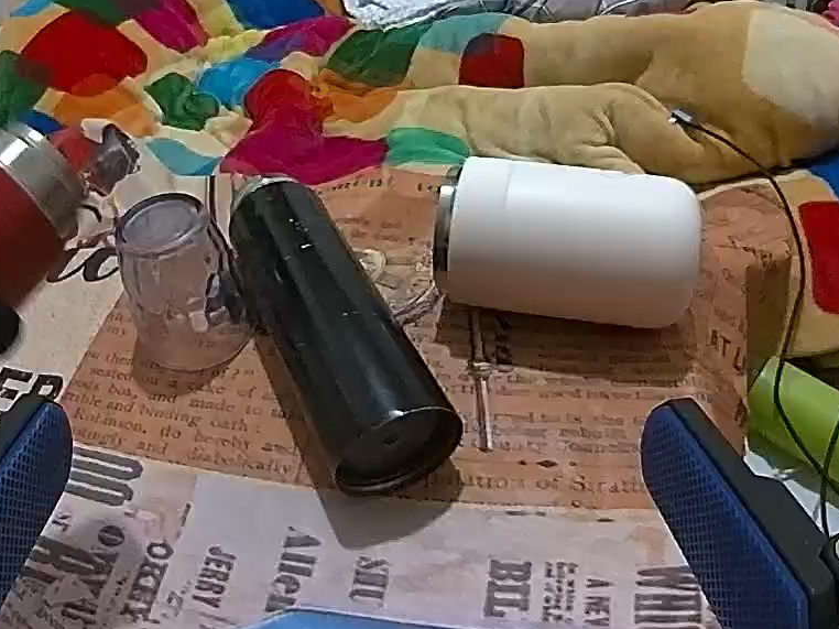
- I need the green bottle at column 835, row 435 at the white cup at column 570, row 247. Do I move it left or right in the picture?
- Left
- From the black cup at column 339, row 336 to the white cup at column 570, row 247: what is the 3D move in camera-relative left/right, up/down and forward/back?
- 11.4 centimeters to the right, 4.0 centimeters up, 1.6 centimeters forward
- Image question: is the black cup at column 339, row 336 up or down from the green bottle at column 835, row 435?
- Up
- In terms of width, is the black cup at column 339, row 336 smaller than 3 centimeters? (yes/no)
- No
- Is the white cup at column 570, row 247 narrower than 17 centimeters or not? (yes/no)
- Yes
